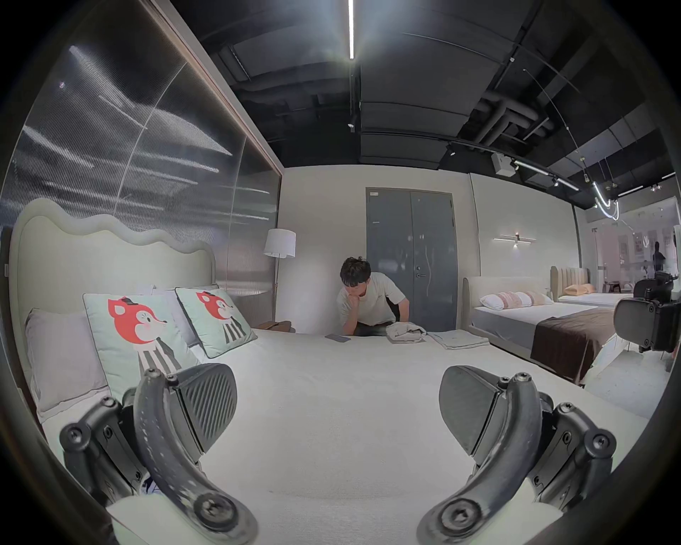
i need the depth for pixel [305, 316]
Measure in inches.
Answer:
I'd estimate 111.4 in.
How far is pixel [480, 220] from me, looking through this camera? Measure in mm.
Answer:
Maybe 2769 mm.
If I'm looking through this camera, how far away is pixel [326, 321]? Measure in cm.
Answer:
Somewhere near 282.1 cm.
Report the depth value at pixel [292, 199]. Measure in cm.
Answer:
299.0 cm, roughly.
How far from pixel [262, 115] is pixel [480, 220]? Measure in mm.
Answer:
It's about 4118 mm.
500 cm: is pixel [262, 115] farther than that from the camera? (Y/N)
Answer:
N
